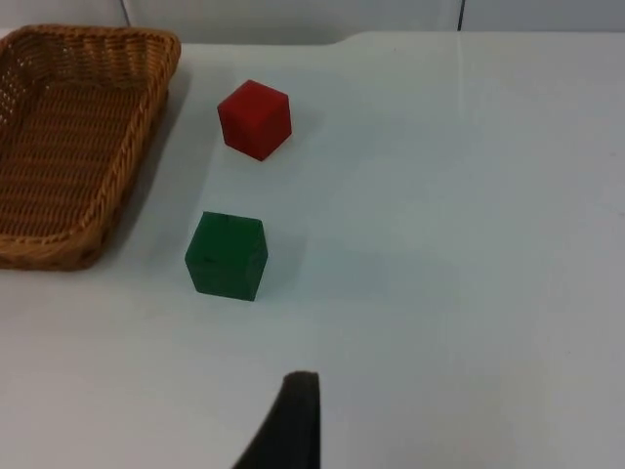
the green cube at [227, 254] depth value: 454mm.
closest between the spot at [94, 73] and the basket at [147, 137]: The basket at [147, 137].
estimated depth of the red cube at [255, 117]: 551mm.
